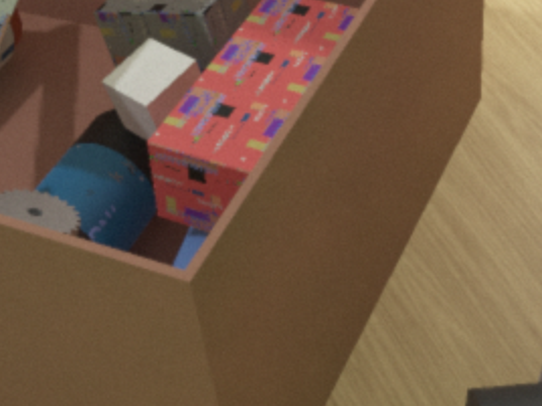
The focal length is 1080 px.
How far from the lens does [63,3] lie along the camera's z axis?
959 mm

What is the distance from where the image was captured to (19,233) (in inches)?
18.69

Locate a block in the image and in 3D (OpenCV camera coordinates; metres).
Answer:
(150, 85), at (-0.077, -0.075, 0.688)

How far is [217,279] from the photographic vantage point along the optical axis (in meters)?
0.466

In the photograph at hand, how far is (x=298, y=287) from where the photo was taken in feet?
1.847

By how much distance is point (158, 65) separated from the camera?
2.292ft

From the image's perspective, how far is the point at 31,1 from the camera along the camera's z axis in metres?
0.976

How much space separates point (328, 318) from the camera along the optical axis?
62.2cm

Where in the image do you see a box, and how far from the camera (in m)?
(174, 15), 0.754 m
